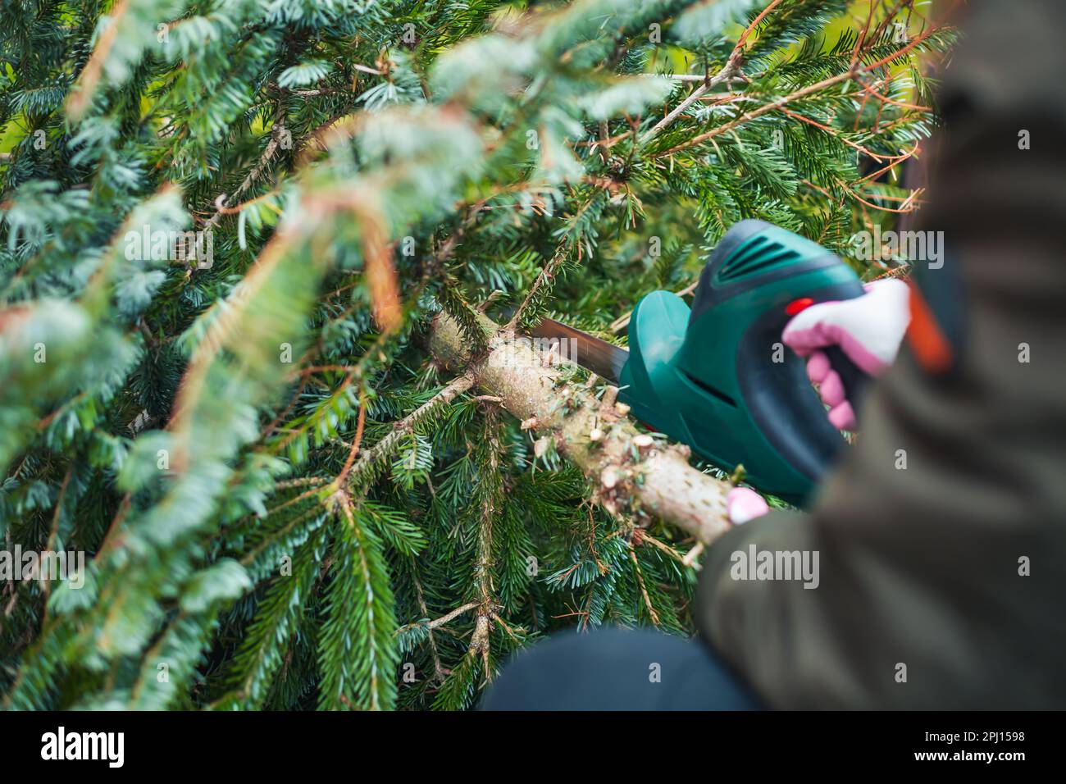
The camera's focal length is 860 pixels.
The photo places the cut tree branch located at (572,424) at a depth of 81.2cm.
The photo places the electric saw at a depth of 75.5cm.
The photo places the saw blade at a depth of 92.2cm.
